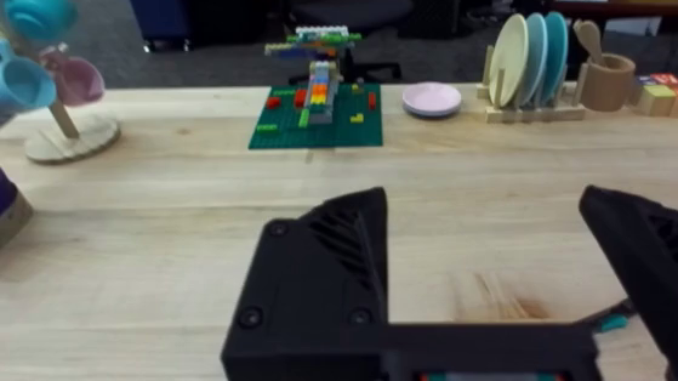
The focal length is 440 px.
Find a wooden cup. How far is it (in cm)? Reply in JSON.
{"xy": [604, 84], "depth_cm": 57.1}
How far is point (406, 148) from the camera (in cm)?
52.7
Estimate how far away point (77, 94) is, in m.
0.500
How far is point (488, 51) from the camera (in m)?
0.615
